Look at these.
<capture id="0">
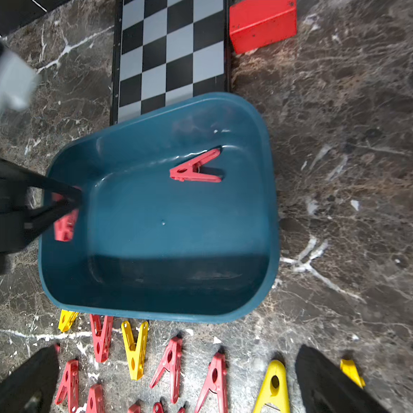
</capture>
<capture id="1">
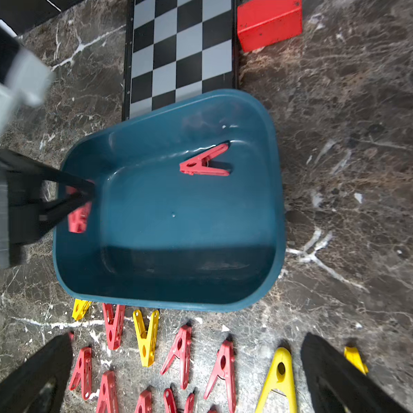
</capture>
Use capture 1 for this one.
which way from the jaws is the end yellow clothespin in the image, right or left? right
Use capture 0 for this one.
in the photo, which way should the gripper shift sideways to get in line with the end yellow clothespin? right
